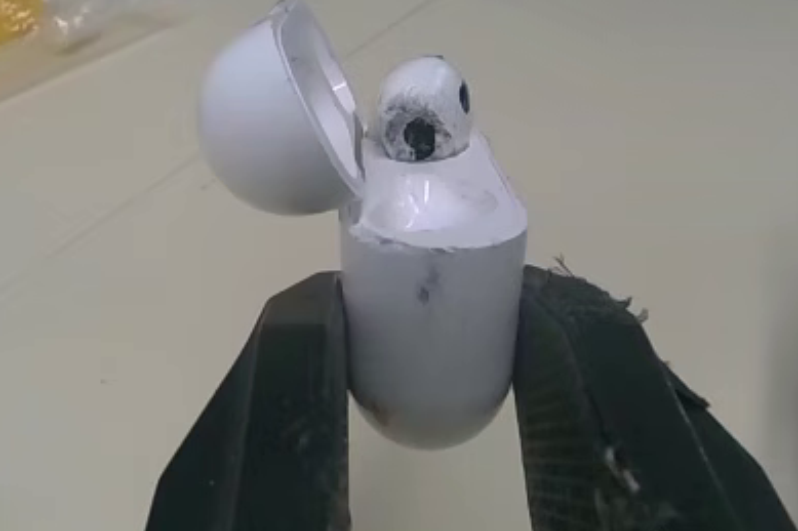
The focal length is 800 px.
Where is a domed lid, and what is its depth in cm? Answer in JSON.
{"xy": [271, 111], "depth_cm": 7.8}
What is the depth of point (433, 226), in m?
0.078
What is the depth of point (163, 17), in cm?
54.5
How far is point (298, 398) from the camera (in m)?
0.069
